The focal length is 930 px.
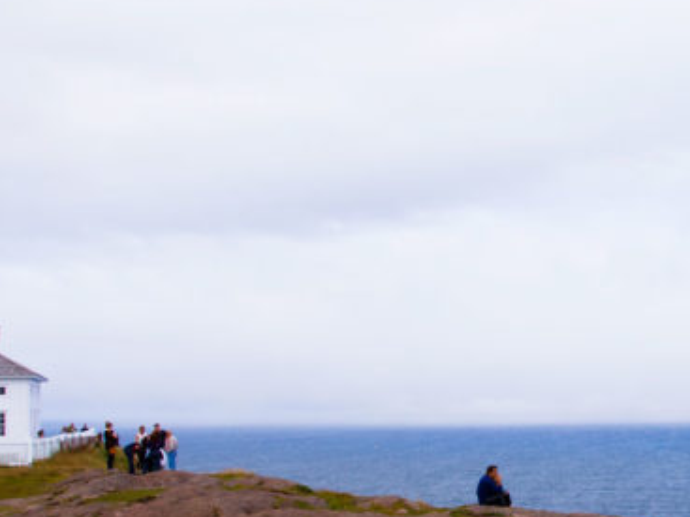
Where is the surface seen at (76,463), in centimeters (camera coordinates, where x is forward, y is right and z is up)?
(6594, -1858, -1446)

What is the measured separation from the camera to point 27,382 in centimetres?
6680

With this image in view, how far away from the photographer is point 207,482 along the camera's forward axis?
140 ft

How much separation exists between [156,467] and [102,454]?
2399 centimetres

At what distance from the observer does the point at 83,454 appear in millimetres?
71164

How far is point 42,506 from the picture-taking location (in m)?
40.5

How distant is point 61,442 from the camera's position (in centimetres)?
7040

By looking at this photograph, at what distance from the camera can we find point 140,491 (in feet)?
133

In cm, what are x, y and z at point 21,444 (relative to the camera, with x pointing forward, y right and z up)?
(6284, -2113, -1246)

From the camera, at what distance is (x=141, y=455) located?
51.5 metres

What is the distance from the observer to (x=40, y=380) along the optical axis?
68975mm

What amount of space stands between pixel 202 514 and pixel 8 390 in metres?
35.7

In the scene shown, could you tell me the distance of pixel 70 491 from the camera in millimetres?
42469

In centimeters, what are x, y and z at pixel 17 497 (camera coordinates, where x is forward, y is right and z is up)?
(4566, -1563, -1162)
